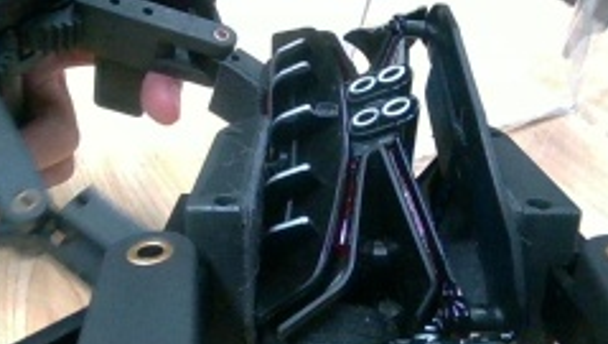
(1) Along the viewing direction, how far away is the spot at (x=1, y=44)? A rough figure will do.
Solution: 0.15 m.
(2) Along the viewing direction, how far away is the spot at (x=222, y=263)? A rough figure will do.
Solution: 0.07 m.
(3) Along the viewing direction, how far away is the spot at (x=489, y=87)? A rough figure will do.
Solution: 0.39 m.
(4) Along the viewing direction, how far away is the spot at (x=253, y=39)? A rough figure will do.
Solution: 0.44 m.
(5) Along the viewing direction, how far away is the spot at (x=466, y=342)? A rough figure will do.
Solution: 0.08 m.
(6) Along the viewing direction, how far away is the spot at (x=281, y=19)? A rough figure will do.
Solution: 0.46 m.
